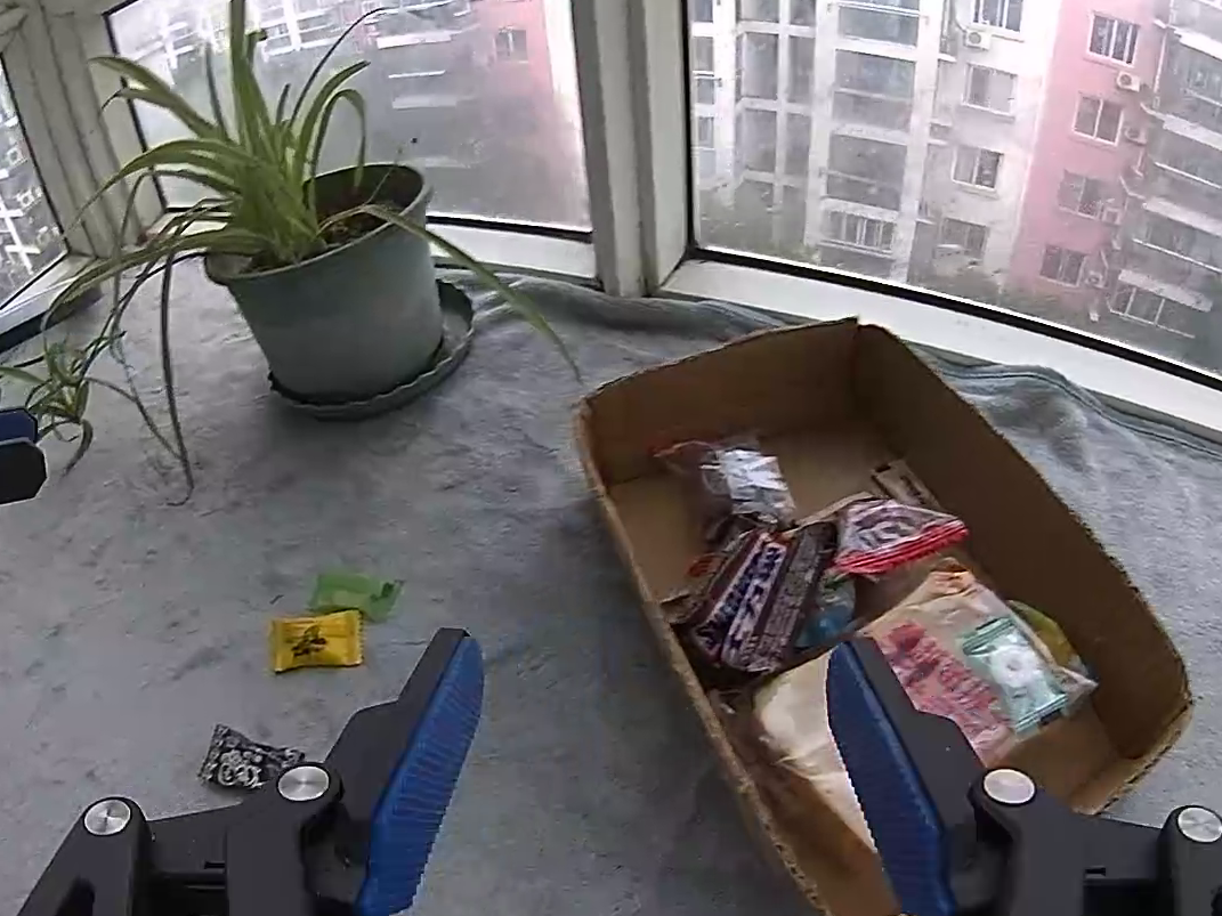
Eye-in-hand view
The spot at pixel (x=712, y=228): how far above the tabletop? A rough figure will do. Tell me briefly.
Its height is 2 in.

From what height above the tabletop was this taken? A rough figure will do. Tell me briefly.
It's 11 in up.

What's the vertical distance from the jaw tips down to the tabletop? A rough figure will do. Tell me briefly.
I'd estimate 6 in.

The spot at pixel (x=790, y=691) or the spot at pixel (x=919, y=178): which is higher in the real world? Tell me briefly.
The spot at pixel (x=919, y=178) is higher.

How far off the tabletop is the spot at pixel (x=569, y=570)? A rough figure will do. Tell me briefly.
It's 0 in up.

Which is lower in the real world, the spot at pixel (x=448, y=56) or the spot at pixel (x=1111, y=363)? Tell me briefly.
The spot at pixel (x=1111, y=363) is lower.

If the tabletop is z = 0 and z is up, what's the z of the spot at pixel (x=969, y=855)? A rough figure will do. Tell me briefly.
Its height is 7 in.

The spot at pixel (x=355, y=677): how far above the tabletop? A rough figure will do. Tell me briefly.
It's 0 in up.

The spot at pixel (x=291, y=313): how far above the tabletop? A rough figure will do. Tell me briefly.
Its height is 3 in.

